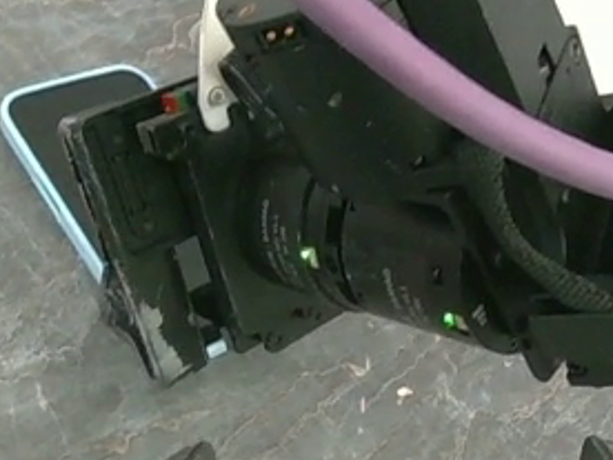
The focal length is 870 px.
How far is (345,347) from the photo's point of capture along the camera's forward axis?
0.419 meters

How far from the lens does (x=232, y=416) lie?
1.259 feet

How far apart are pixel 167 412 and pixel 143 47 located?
0.652 ft

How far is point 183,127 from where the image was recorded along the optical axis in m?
0.285

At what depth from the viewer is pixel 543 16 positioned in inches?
8.06

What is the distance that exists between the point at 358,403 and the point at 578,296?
0.225 m

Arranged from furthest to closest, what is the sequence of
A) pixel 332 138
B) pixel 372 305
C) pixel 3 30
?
pixel 3 30 > pixel 372 305 > pixel 332 138

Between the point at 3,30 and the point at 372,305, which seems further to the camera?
the point at 3,30

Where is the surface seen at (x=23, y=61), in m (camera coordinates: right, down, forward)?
(-0.134, -0.079, 0.450)

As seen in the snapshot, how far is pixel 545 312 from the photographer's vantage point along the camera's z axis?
20.6cm

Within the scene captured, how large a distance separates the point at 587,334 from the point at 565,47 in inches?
2.80

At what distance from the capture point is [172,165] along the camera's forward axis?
29.7 cm

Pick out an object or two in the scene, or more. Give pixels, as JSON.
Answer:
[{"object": "phone", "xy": [65, 110]}]

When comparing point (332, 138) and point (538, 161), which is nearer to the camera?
point (538, 161)

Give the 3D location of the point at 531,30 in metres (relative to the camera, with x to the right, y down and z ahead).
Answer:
(0.051, -0.045, 0.199)

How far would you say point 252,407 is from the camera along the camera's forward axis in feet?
1.275

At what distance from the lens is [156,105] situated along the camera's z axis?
0.295m

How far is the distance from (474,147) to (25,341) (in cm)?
24.3
